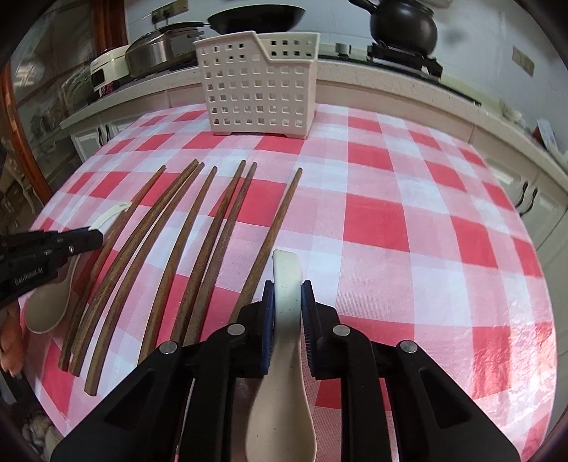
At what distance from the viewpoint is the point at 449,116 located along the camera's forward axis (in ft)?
0.980

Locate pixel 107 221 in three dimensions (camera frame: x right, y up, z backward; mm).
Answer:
(-193, 14, -180)

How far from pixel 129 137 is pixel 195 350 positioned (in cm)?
47.2

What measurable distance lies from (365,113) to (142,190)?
39.2 centimetres

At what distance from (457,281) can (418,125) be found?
0.358 m

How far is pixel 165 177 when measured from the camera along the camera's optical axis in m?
0.223

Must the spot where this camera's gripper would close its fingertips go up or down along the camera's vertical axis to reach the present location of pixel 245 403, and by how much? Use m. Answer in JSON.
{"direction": "down", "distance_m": 0.052}

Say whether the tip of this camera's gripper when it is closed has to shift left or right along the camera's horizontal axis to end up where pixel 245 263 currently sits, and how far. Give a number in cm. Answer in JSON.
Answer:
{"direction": "left", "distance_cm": 2.9}

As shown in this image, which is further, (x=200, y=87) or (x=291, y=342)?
(x=200, y=87)

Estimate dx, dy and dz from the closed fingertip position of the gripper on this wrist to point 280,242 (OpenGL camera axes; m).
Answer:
(-0.004, 0.031, -0.031)

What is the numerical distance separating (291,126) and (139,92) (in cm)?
48.6

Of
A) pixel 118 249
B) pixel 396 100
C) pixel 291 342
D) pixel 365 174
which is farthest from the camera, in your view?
pixel 396 100

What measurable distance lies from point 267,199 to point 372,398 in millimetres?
171

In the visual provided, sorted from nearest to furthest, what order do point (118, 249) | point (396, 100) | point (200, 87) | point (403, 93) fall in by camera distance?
1. point (118, 249)
2. point (403, 93)
3. point (396, 100)
4. point (200, 87)

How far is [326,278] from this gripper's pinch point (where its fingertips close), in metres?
0.030

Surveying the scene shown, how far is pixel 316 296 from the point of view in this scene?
0.133 m

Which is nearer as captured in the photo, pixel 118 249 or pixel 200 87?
pixel 118 249

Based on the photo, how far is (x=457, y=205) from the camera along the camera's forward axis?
0.189m

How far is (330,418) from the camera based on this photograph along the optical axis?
8.4cm

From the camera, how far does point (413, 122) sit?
34.6 centimetres

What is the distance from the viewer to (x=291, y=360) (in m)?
0.095

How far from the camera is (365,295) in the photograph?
0.433 ft

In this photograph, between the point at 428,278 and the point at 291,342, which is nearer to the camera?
the point at 291,342

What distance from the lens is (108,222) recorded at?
0.180 m

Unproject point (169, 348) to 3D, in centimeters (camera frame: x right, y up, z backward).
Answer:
(-4.1, -4.0, -6.2)

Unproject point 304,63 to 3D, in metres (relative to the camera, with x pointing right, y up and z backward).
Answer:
(0.021, 0.189, -0.187)

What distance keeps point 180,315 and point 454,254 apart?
218mm
